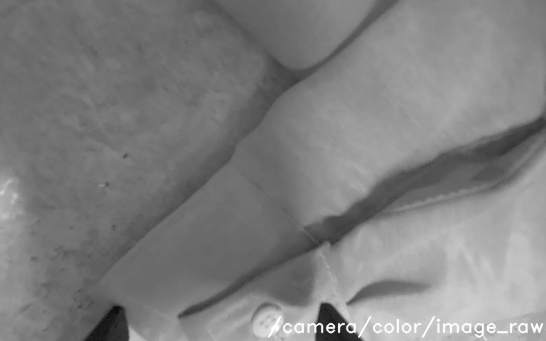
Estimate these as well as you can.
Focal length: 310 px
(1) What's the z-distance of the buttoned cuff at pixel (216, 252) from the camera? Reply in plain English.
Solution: Seen from the camera, the buttoned cuff at pixel (216, 252) lies at a depth of 10 cm.
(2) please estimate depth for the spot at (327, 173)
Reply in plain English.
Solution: The scene depth at the spot at (327, 173) is 10 cm.
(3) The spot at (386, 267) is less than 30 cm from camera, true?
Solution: Yes.
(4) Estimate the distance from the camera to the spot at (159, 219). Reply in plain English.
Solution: From where the picture was taken, the spot at (159, 219) is about 9 cm away.
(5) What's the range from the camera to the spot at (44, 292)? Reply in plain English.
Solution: Looking through the camera, the spot at (44, 292) is about 8 cm away.
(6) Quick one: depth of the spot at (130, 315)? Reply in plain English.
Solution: The range from the camera to the spot at (130, 315) is 9 cm.
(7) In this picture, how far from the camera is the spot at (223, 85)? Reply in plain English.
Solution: The estimated depth of the spot at (223, 85) from the camera is 8 cm.
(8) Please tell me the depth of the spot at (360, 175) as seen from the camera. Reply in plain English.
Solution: The distance from the camera to the spot at (360, 175) is 10 cm.
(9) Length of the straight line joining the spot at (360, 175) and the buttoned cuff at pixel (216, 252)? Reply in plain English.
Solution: Taking depth into account, the spot at (360, 175) and the buttoned cuff at pixel (216, 252) are 5 cm apart.
